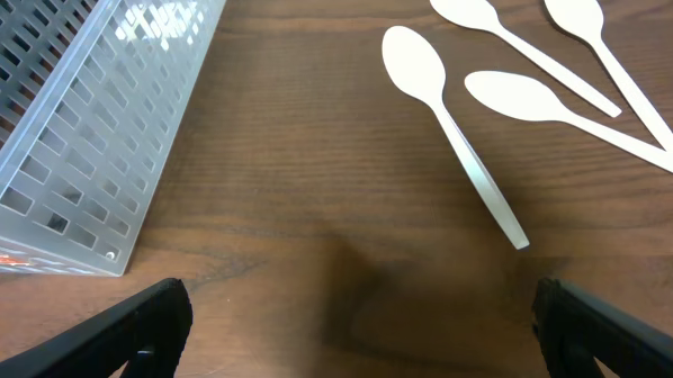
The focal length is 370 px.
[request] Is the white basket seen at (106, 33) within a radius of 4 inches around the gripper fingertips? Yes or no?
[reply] No
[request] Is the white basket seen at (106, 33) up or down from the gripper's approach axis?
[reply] Up
